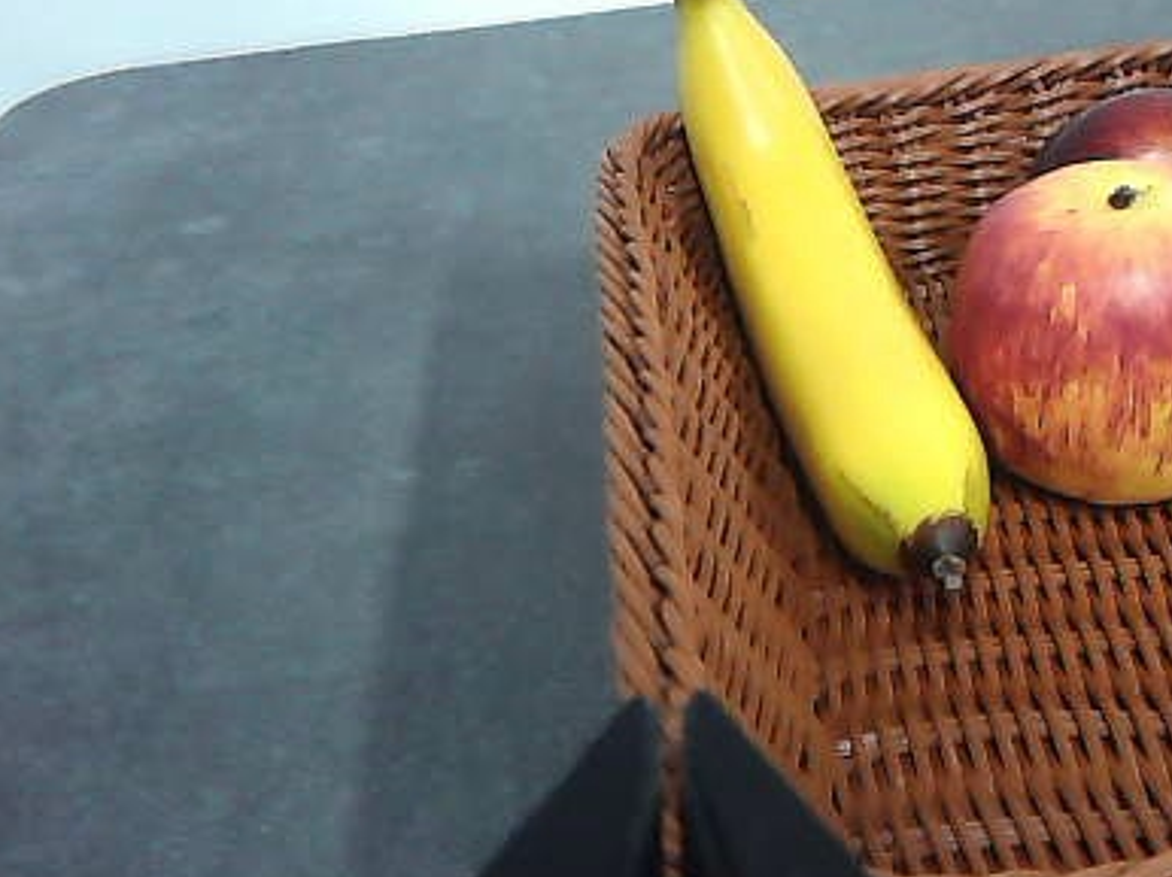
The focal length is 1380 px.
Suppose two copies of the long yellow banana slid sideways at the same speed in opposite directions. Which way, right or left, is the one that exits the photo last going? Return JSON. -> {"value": "left"}
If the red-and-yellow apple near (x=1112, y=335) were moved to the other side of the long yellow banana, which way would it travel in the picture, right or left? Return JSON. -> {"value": "left"}
